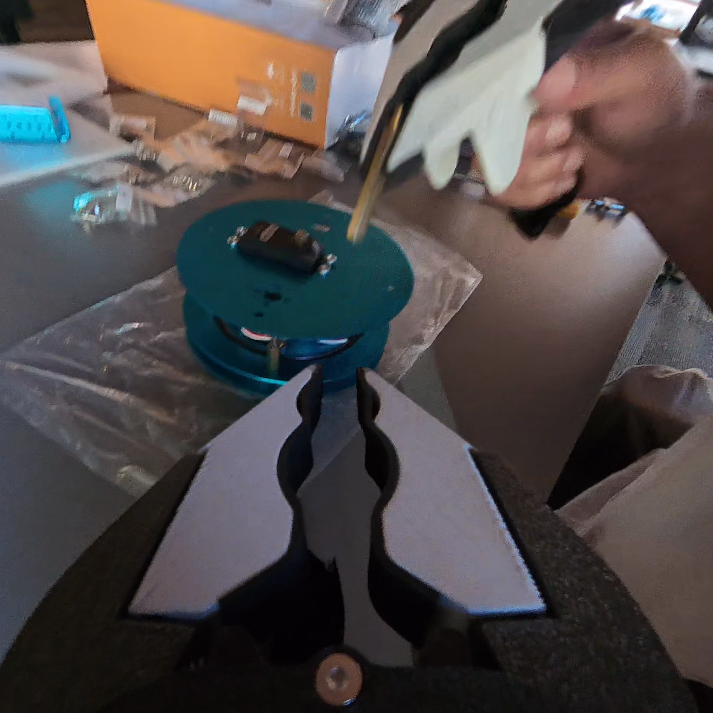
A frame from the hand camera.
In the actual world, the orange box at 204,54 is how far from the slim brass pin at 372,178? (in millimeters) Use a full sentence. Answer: The real-world distance between the orange box at 204,54 and the slim brass pin at 372,178 is approximately 432 millimeters.
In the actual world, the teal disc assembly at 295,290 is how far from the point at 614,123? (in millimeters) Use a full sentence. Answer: The real-world distance between the teal disc assembly at 295,290 and the point at 614,123 is approximately 183 millimeters.
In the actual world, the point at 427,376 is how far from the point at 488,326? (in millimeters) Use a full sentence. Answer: The real-world distance between the point at 427,376 and the point at 488,326 is approximately 82 millimeters.
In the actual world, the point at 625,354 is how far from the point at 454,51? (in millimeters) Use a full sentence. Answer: The real-world distance between the point at 625,354 and the point at 454,51 is approximately 1751 millimeters.
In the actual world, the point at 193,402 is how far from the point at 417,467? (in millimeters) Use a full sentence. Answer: The real-world distance between the point at 193,402 and the point at 417,467 is approximately 165 millimeters.
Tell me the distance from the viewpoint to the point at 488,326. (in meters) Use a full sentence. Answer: In camera coordinates, the point at 488,326 has a depth of 0.320 meters.
